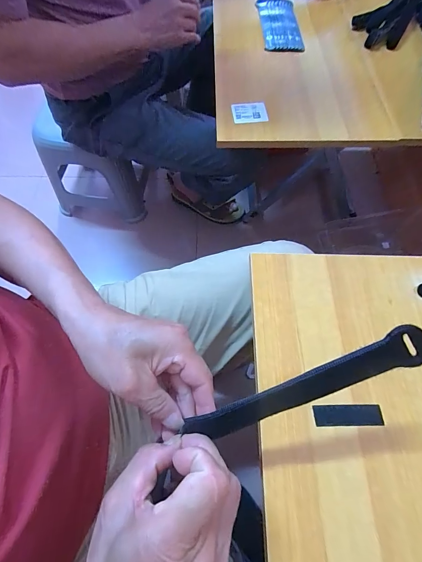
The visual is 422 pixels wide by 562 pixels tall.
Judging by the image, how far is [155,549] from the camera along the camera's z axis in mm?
158

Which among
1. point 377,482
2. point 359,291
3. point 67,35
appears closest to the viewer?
point 377,482

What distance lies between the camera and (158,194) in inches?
38.42

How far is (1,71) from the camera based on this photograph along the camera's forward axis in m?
0.45

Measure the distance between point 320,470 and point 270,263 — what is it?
0.728 feet

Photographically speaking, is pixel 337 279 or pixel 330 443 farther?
pixel 337 279

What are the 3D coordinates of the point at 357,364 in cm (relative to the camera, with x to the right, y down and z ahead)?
(10.5, 5.9, 21.3)

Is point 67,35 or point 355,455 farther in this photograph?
point 67,35

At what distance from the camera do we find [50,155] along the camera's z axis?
2.549 feet

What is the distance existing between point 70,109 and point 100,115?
0.238ft

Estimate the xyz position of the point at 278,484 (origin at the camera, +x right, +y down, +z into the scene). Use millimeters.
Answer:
(63, 190, 281)

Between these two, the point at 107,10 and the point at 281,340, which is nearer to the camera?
the point at 281,340

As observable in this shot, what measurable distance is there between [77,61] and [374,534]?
28.52 inches

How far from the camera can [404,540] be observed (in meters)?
0.27

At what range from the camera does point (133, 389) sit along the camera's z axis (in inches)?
8.72

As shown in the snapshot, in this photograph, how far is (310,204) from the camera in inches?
35.24

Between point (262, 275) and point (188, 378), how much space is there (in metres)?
0.18

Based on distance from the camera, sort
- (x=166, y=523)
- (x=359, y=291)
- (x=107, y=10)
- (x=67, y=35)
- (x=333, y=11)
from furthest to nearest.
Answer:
(x=333, y=11) > (x=107, y=10) > (x=67, y=35) > (x=359, y=291) > (x=166, y=523)

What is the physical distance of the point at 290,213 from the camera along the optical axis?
36.70 inches

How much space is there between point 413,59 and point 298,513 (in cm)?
79.2

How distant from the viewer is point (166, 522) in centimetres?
16.4

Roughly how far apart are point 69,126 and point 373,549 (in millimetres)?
833

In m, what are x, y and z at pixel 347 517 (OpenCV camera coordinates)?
(0.121, 0.210, 0.271)
